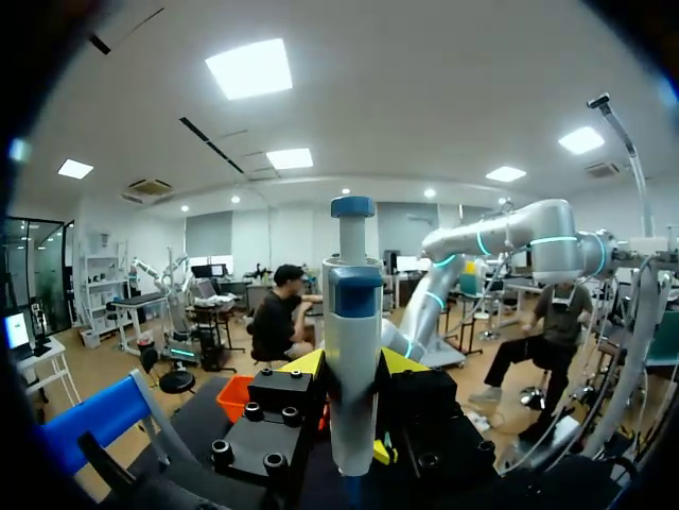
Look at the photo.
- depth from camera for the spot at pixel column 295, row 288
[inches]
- 72.3 in
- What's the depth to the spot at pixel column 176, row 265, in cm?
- 263.4 cm
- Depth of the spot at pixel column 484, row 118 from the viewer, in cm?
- 172.3 cm
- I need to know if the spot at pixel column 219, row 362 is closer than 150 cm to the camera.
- no
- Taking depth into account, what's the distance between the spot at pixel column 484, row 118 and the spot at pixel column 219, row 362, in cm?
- 410.1 cm
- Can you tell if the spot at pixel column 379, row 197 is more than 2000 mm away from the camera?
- yes
